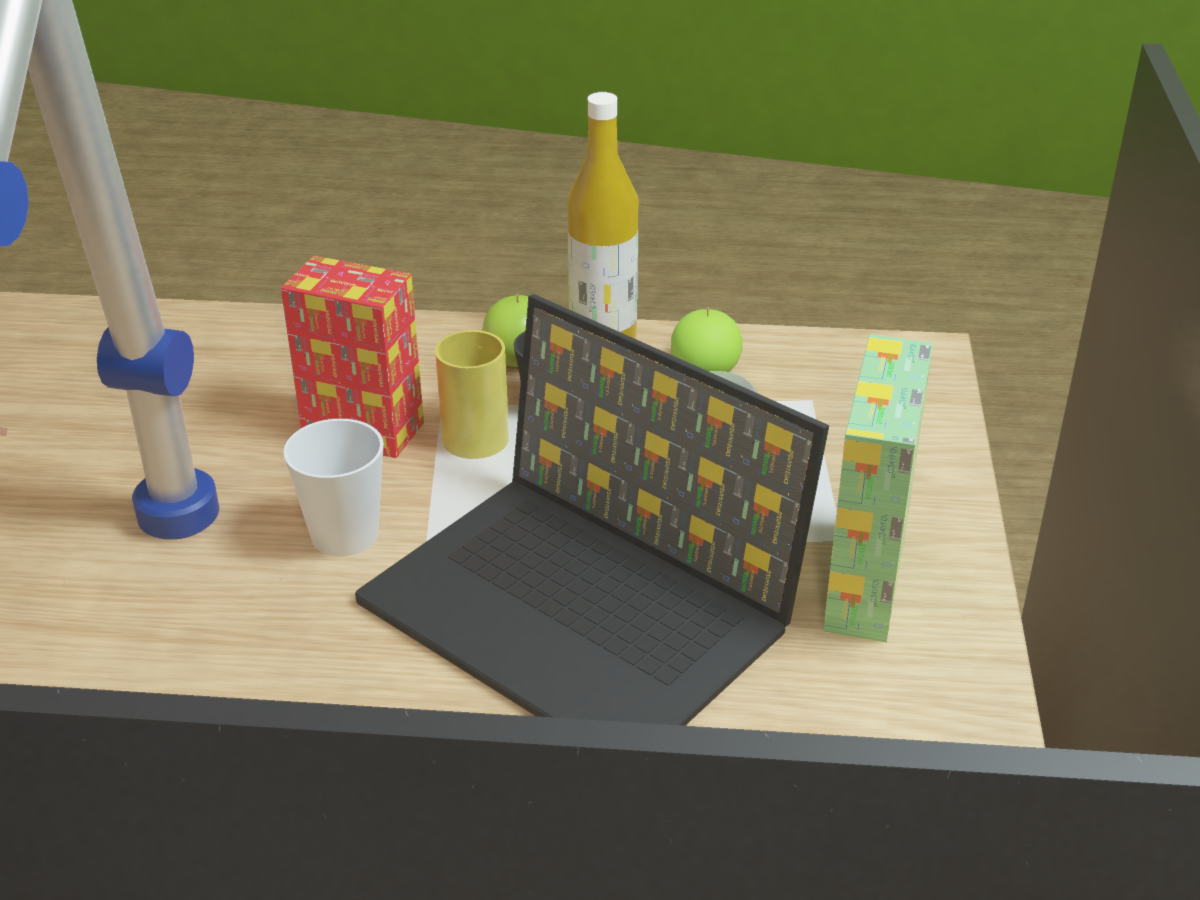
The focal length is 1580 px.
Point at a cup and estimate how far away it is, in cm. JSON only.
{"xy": [343, 497], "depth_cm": 145.1}
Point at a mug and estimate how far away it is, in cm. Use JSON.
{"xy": [472, 393], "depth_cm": 157.8}
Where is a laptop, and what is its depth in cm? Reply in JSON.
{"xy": [618, 535], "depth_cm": 150.8}
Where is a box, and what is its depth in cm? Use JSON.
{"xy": [876, 486], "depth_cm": 131.0}
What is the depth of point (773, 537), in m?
1.38
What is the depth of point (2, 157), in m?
1.13
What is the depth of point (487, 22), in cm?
405.2
